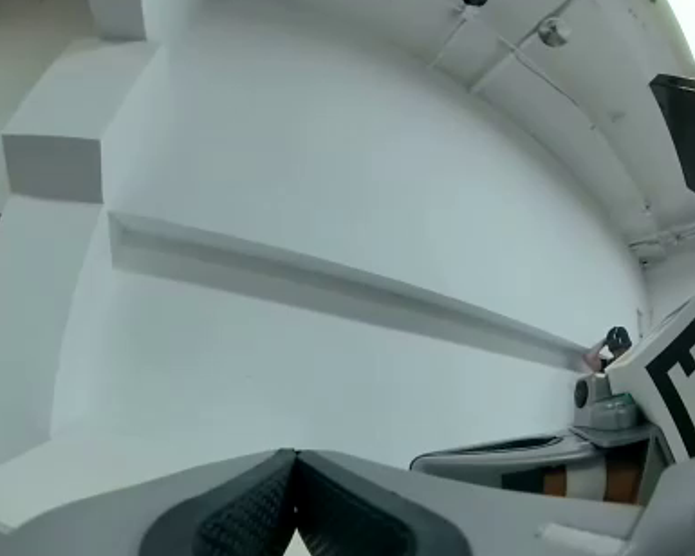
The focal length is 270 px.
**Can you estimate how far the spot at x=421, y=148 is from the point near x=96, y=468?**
1.7 m

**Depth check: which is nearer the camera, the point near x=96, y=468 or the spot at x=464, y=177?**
the point near x=96, y=468

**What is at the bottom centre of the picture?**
It is a pair of dark gripper fingers with a textured surface.

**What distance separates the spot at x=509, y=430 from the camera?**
1.3 m

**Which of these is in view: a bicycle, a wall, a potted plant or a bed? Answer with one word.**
Wall

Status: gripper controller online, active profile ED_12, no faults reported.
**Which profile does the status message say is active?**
The active profile is ED_12.

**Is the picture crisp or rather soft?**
The picture is rather soft, with little fine detail.

